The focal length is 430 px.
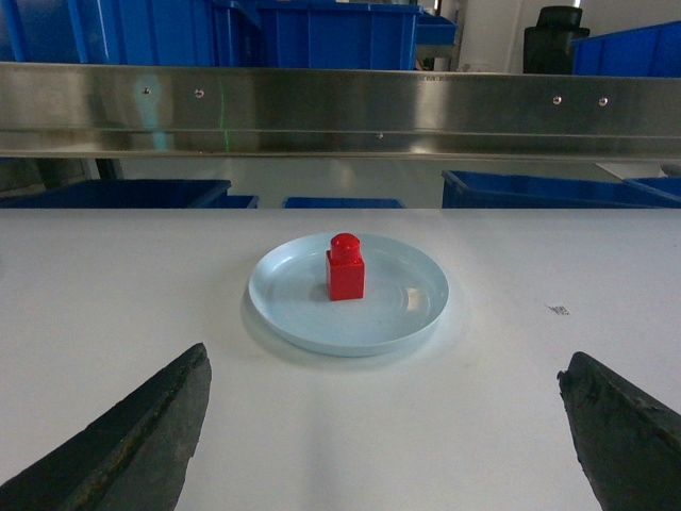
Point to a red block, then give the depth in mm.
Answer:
[346,269], 382 mm

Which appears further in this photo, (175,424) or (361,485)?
(361,485)

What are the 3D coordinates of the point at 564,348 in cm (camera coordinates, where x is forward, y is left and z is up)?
(36.1, -18.4, -7.0)

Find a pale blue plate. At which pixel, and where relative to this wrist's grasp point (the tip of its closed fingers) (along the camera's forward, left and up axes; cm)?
(404,303), offset (29.6, -4.5, -1.2)

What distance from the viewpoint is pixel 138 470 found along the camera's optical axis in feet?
0.234

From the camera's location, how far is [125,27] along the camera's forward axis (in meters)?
0.478

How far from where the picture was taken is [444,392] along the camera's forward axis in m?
0.317

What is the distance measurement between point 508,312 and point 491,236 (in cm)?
16.1

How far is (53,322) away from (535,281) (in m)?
0.462

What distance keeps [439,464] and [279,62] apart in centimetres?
88.7

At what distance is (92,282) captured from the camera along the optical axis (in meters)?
0.423

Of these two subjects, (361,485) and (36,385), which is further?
(36,385)

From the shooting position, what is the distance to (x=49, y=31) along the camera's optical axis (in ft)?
1.440

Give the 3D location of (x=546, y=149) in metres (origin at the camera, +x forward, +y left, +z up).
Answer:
(0.536, -0.252, 0.147)

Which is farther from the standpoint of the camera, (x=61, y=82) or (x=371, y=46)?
(x=371, y=46)

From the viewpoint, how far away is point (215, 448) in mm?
273

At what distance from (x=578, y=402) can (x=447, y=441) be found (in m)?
0.208

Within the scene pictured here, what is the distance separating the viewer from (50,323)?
37.1 cm

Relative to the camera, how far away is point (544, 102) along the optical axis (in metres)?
0.510
